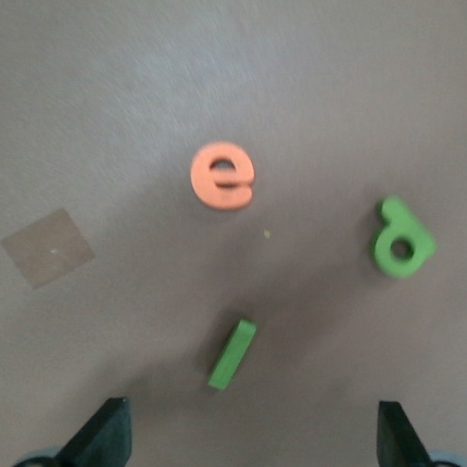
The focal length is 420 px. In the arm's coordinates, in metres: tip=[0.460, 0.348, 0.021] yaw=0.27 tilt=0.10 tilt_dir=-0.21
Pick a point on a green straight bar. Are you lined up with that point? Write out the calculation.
Green straight bar: pixel (230, 353)
Spot straight below the gripper: (255, 376)
Gap right in the image ≈ -0.011 m
Gap up in the image ≈ 0.014 m
Image right, in the arm's axes = (cos(yaw), sin(yaw)) = (cos(0.27), sin(0.27)) = (0.964, 0.267)
Image up, in the arm's axes = (-sin(yaw), cos(yaw)) = (-0.267, 0.964)
Move = gap right × image right + gap up × image up = -0.011 × (0.964, 0.267) + 0.014 × (-0.267, 0.964) = (-0.014, 0.011) m
Goal = tip + move = (0.460, 0.348) + (-0.014, 0.011) = (0.446, 0.359) m
Length of the move = √((-0.014)² + 0.011²) = 0.018 m
Lined up (within 0.02 m)? 0.018 < 0.02, so yes
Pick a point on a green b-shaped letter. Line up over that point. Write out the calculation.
Green b-shaped letter: pixel (402, 239)
Spot straight below the gripper: (255, 376)
Gap right in the image ≈ 0.067 m
Gap up in the image ≈ 0.061 m
Image right, in the arm's axes = (cos(yaw), sin(yaw)) = (cos(0.27), sin(0.27)) = (0.964, 0.267)
Image up, in the arm's axes = (-sin(yaw), cos(yaw)) = (-0.267, 0.964)
Move = gap right × image right + gap up × image up = 0.067 × (0.964, 0.267) + 0.061 × (-0.267, 0.964) = (0.048, 0.077) m
Goal = tip + move = (0.460, 0.348) + (0.048, 0.077) = (0.508, 0.425) m
Length of the move = √(0.048² + 0.077²) = 0.091 m
Already lined up (within 0.02 m)? 0.091 ≥ 0.02, so no
